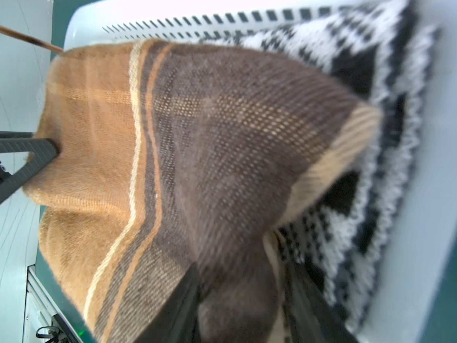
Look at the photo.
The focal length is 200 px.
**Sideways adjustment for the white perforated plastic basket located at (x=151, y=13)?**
Left by 7.4 centimeters.

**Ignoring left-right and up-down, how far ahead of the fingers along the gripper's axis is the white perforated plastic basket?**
13.1 centimeters.

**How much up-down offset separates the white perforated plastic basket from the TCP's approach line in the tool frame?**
Up by 11.8 centimeters.

